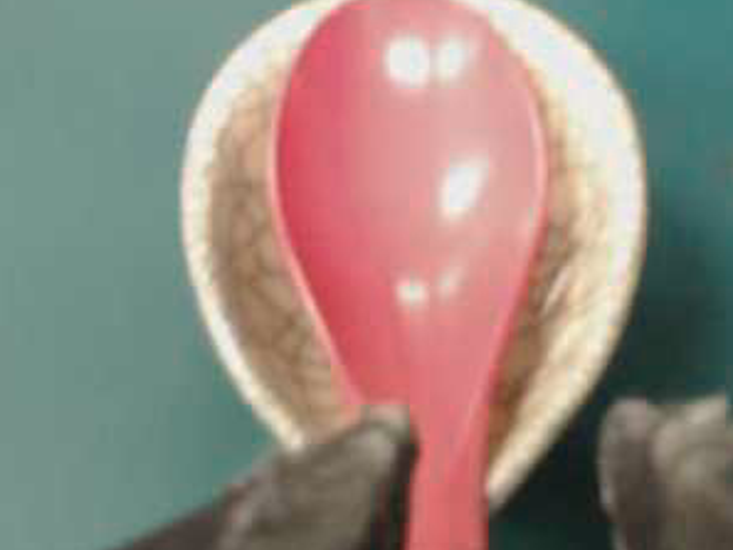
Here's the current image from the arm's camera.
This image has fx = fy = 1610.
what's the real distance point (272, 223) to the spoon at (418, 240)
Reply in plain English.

Close to 2.3 cm.

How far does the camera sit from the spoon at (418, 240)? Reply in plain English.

Maybe 21.7 cm.

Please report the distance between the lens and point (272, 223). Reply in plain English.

Somewhere near 22.8 cm.

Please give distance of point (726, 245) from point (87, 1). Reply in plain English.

Just about 11.5 cm.

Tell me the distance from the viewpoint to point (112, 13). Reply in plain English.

Around 27.5 cm.

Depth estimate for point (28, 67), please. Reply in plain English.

Depth: 26.7 cm.

